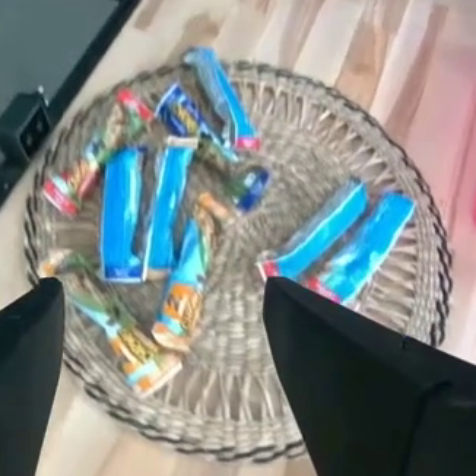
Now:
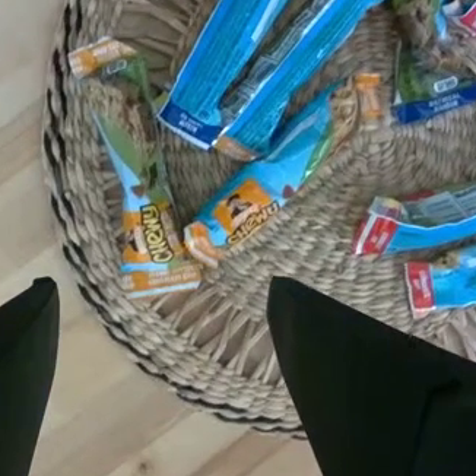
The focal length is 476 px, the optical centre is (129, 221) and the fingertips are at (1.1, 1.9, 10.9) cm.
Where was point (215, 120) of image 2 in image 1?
[136, 262]
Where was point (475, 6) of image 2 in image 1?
[237, 139]
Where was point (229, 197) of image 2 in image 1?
[167, 299]
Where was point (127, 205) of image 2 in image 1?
[108, 335]
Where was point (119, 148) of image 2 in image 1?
[87, 304]
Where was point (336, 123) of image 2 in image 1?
[203, 228]
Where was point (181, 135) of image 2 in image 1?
[122, 281]
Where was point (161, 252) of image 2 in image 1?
[144, 354]
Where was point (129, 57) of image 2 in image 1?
[70, 255]
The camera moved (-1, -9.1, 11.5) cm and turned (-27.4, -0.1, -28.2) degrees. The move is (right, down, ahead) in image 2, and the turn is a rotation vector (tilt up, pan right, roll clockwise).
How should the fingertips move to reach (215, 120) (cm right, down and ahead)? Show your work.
In image 1: (136, 262)
Lens distortion: small
Without the rotation = (136, 262) rotated by (27.4, 0.1, 28.2) degrees = (174, 33)
Shift in y = 33 - 120 = -87 px
Pixels from centre = 33 - 221 = -188 px
Depth = (focal length * move down - pixels from centre * move ahead) / shift = (476 * (-9.1) - (-188) * 11.5) / (-87) = (-4331.6 - (-2162)) / (-87) = -2169.6 / (-87) = 24.9 cm
Right of the camera = (x - centre x) * depth / focal length = (215 - 129) * 24.9 / 476 = 4.5 cm
Down from the camera = (y - centre y) * depth / focal length = (120 - 221) * 24.9 / 476 = -5.3 cm
From the fingertips = (right, down, depth) - fingertips = (4.5, -5.3, 24.9) - (1.1, 1.9, 10.9) = (3.4, -7.2, 14.0) cm
Between the fingers? no
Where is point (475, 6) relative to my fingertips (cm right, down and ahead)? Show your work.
In image 1: (237, 139)
Lens distortion: small
Without the rotation = (237, 139) rotated by (27.4, 0.1, 28.2) degrees = (352, -46)
Shift in x = 352 - 475 = -123 px
Pixels from centre = 352 - 129 = 223 px
Depth = (focal length * move right - pixels from centre * move ahead) / shift = (476 * (-1) - 223 * 11.5) / (-123) = (-476 - 2564.5) / (-123) = -3040.5 / (-123) = 24.7 cm
Right of the camera: about 18.2 cm
Down from the camera: about -11.3 cm
From the fingertips = (right, down, depth) - fingertips = (18.2, -11.3, 24.7) - (1.1, 1.9, 10.9) = (17.1, -13.2, 13.8) cm
Between the fingers? no
